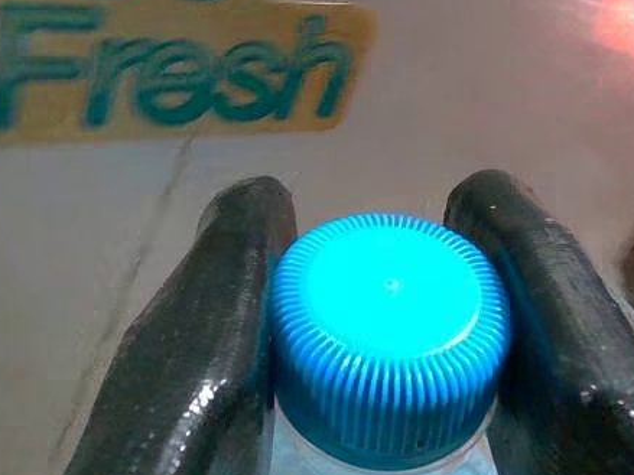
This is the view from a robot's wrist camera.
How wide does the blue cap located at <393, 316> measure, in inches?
1.1 in
